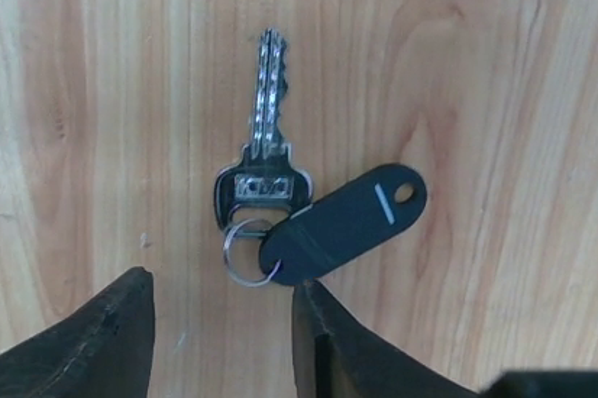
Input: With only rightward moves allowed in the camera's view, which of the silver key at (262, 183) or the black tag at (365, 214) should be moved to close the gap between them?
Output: the silver key
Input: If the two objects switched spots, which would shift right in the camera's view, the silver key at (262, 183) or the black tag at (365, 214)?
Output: the silver key
